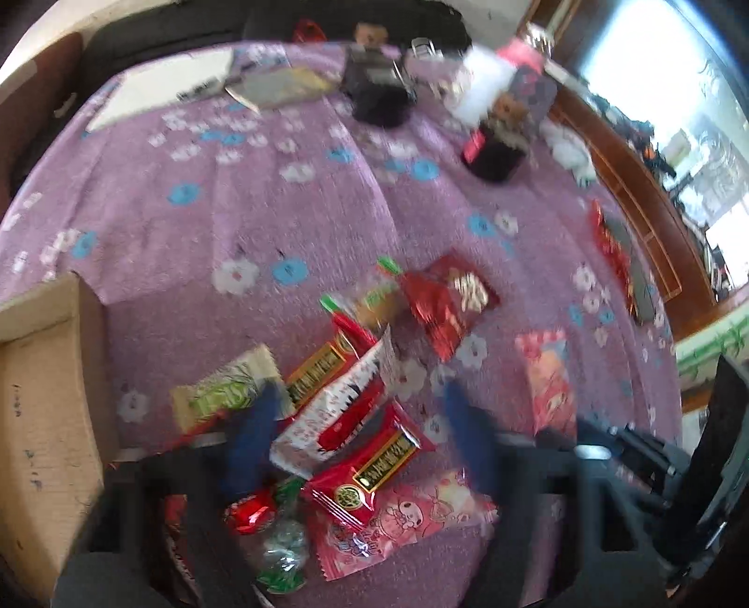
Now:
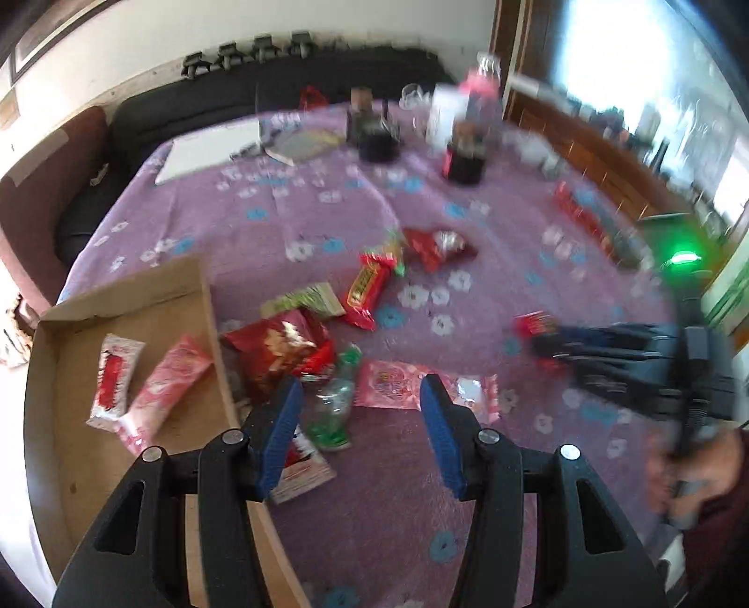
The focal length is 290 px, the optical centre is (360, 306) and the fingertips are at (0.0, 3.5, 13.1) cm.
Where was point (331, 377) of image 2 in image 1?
[272, 525]
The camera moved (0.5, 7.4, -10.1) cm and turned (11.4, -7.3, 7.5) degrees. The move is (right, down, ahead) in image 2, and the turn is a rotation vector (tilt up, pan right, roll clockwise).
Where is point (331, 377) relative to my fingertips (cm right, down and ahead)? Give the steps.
In image 1: (272, 525)
Lens distortion: too large to triangulate
Depth ~ 18.1 cm
Right of the camera = (x - centre x) * depth / focal length = (331 - 360) * 18.1 / 290 = -1.8 cm
Down from the camera = (y - centre y) * depth / focal length = (377 - 306) * 18.1 / 290 = 4.4 cm
From the fingertips = (right, down, depth) - fingertips = (-1.8, 4.4, 18.1) - (0.0, 3.5, 13.1) = (-1.8, 0.9, 5.0) cm
Between the fingers? no
